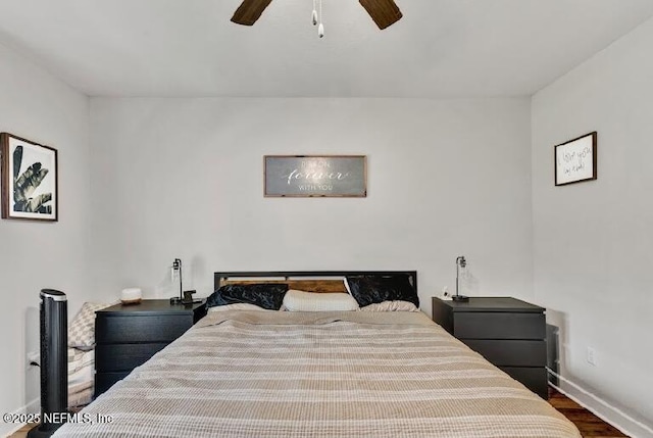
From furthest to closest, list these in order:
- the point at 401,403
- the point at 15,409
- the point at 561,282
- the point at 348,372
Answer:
the point at 561,282
the point at 15,409
the point at 348,372
the point at 401,403

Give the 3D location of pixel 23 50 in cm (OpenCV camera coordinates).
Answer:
(-206, -115, 264)

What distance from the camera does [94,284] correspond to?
3.50 metres

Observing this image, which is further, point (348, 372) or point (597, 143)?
point (597, 143)

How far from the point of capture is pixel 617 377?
2580mm

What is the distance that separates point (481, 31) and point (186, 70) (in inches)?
82.7

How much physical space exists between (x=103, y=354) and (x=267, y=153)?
210cm

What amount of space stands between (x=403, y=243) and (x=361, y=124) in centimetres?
117

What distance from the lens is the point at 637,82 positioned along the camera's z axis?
7.88 ft

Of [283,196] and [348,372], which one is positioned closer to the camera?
[348,372]

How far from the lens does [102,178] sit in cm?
353

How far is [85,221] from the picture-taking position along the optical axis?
3459mm

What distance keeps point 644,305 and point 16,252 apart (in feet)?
13.3

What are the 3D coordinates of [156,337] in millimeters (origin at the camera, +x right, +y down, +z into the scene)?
(-1317, 918, 3008)

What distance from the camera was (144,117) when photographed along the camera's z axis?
3551 millimetres

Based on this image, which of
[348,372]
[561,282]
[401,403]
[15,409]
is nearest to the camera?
[401,403]

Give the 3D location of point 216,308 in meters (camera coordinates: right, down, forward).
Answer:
(-0.87, 0.71, 3.06)

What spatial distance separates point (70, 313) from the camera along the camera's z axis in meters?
3.23

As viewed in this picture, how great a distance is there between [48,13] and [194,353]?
205cm

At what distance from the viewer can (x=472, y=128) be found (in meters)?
3.61

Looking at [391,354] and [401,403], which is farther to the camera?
[391,354]

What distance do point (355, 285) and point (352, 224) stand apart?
580 millimetres

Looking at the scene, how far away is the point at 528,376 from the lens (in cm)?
301
